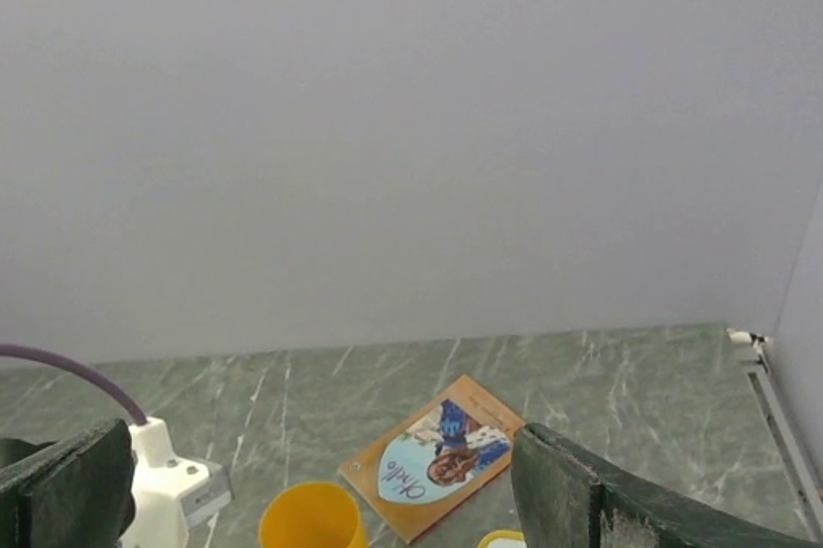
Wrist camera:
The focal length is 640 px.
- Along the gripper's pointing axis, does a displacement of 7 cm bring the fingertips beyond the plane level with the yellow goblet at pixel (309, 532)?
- No.
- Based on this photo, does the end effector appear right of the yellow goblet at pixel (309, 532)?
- Yes.
